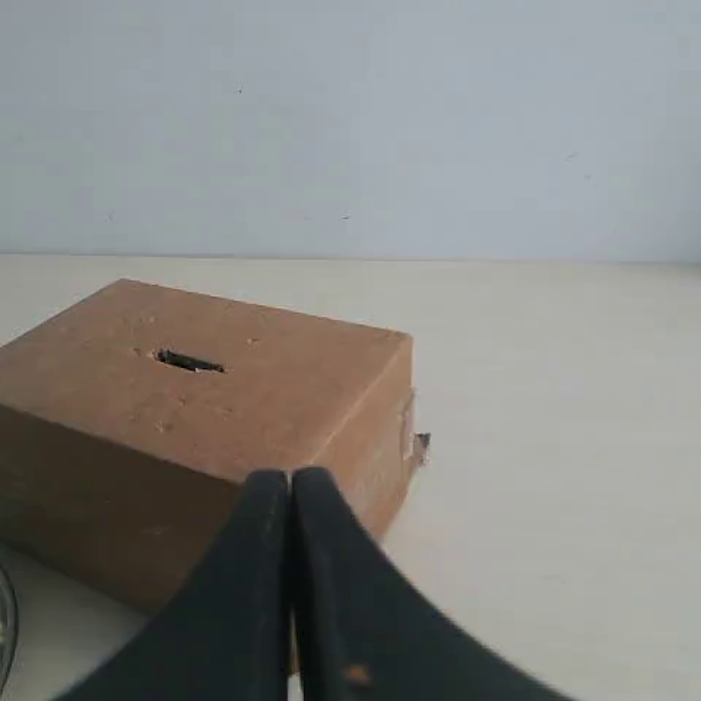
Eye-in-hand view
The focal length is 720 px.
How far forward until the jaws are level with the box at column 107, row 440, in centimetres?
Roughly 17cm.

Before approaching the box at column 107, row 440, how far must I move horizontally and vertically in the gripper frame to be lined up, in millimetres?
Left: 71mm and down: 78mm.

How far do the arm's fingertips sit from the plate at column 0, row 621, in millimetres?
Roughly 295mm.

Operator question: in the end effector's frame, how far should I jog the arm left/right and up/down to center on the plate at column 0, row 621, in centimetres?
Left: 14cm and down: 19cm.

